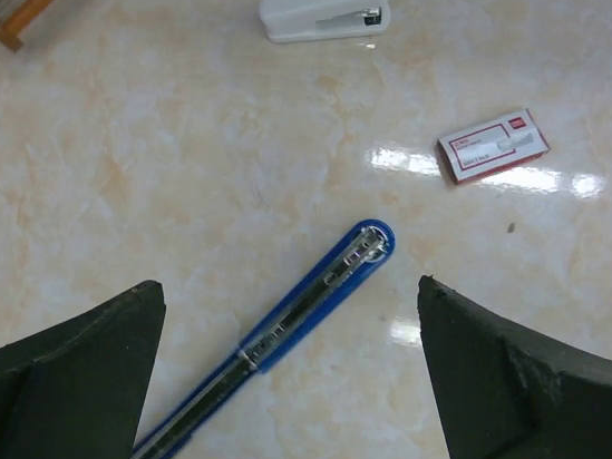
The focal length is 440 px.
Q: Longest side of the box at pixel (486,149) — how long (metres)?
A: 0.071
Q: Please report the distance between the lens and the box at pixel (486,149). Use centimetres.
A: 32.9
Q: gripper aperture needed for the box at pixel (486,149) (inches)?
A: 1.5
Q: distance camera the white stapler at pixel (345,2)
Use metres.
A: 0.327
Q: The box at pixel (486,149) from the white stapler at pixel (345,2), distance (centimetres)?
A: 15.5
